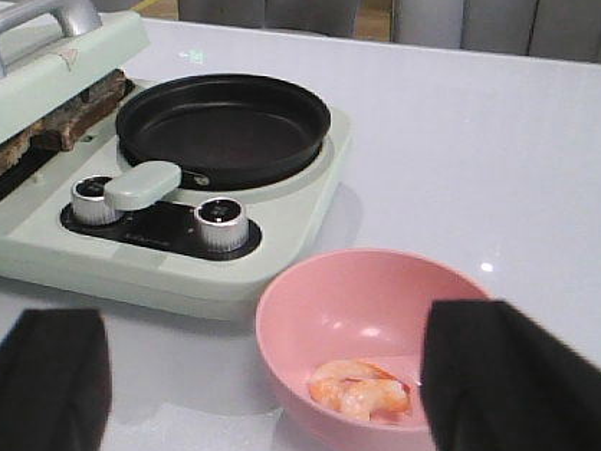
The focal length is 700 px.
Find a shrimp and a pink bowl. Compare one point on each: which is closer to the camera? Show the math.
Shrimp: at (357, 388), depth ≈ 36.8 cm
Pink bowl: at (350, 302), depth ≈ 41.4 cm
Compare the depths: 36.8 < 41.4
Closer to the camera: shrimp
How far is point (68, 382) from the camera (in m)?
0.09
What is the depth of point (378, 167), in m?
0.62
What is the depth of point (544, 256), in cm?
51.2
